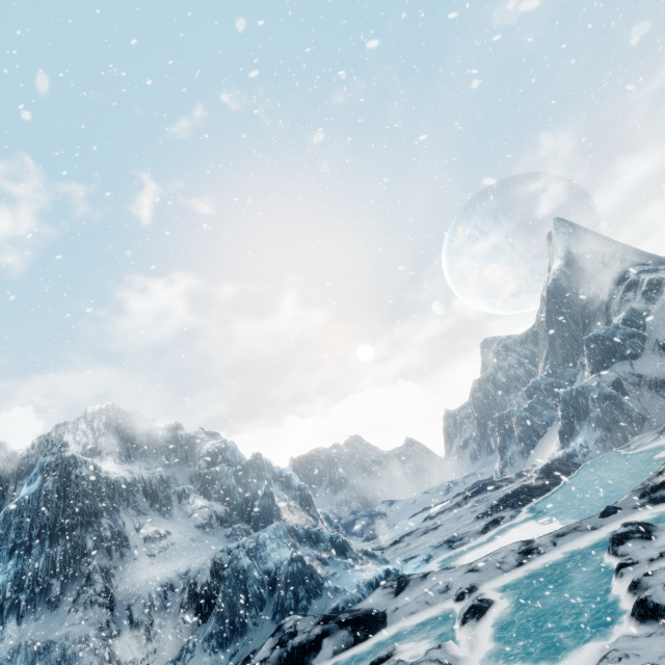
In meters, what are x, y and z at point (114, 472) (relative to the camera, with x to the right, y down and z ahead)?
(-23.67, 15.20, 36.16)

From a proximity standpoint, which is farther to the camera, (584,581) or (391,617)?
(391,617)

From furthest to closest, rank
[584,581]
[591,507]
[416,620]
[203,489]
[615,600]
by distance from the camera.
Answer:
[203,489]
[591,507]
[416,620]
[584,581]
[615,600]

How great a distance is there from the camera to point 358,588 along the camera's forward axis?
16.9 metres

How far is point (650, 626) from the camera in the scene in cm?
588

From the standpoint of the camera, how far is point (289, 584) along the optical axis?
17500 mm

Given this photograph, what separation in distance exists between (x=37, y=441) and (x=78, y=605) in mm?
30456

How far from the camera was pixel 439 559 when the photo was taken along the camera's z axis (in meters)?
18.3

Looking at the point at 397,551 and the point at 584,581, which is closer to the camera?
the point at 584,581

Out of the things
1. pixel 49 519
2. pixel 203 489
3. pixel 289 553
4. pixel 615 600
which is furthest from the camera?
pixel 203 489

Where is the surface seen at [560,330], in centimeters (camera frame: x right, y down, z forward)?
(3655, -25, 5328)

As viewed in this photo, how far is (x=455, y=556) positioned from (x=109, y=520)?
27280 mm

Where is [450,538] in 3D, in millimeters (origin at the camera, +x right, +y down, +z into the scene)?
(7166, 12532, 20203)

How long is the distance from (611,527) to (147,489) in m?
37.7

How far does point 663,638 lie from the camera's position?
5.38 metres

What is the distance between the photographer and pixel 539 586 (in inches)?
396

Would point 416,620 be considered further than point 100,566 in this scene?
No

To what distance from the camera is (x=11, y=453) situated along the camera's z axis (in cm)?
3875

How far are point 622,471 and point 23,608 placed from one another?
3809 centimetres

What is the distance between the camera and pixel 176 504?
34188 millimetres

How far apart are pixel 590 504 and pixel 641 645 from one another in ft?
44.9

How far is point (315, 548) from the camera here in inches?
861

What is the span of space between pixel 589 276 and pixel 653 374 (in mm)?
26386
